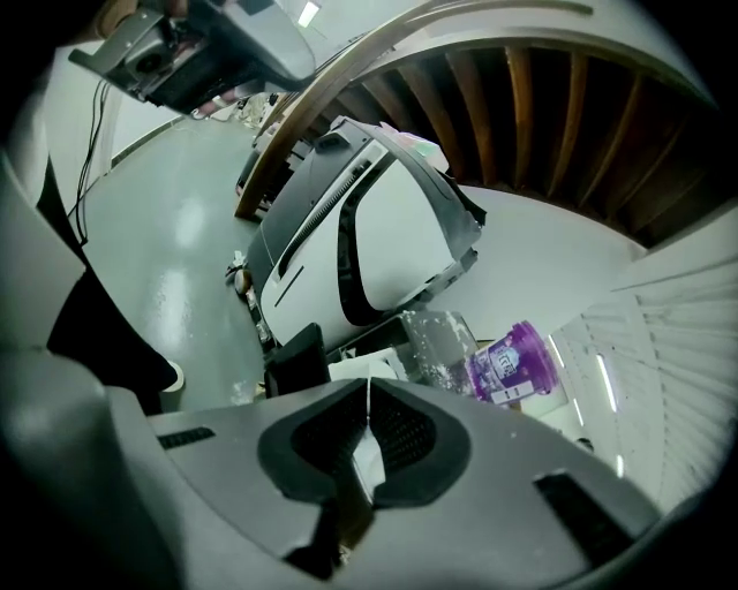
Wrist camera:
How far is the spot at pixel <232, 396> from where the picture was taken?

Looks like 23.5 inches.

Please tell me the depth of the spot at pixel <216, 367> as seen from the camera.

About 24.4 inches from the camera.

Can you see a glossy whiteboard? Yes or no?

no

